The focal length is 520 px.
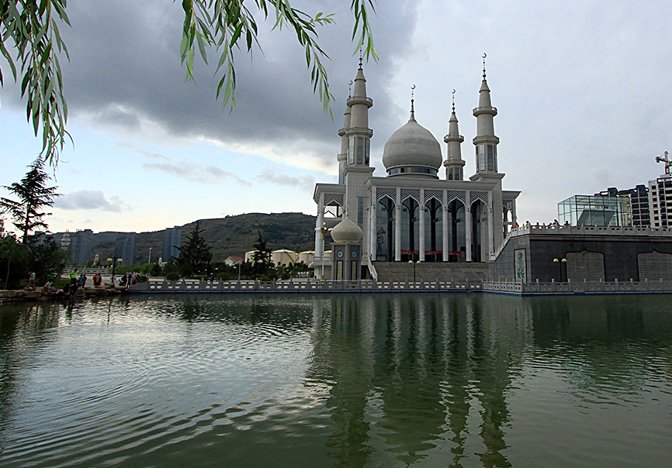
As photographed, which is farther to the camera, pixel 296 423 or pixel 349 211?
pixel 349 211

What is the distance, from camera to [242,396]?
29.1 ft

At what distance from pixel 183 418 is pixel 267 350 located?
545 centimetres

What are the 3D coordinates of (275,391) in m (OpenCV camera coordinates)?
(-1.00, 2.67, 9.14)

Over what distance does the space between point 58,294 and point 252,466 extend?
31.6 metres

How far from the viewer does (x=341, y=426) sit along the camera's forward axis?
7.21 m

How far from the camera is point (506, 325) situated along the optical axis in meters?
18.4

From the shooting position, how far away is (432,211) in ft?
179

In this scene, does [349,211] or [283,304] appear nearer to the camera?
[283,304]

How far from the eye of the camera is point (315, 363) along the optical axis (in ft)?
38.0

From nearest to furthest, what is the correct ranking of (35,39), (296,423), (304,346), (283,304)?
(35,39) → (296,423) → (304,346) → (283,304)

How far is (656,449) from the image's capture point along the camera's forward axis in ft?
20.2

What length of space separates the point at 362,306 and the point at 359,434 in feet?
67.4

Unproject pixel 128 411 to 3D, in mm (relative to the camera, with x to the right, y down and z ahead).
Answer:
(-3031, 2591, 8039)

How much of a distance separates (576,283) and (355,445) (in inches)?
1385

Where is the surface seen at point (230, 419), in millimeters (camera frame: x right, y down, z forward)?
(-1470, 2604, 7622)

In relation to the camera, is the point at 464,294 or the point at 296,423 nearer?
the point at 296,423

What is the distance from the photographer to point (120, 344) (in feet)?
47.7

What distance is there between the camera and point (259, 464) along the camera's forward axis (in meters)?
5.98

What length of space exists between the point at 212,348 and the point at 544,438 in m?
8.99

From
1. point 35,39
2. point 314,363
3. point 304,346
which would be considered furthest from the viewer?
point 304,346

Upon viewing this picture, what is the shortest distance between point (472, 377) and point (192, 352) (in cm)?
672

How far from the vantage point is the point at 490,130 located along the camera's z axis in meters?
54.9
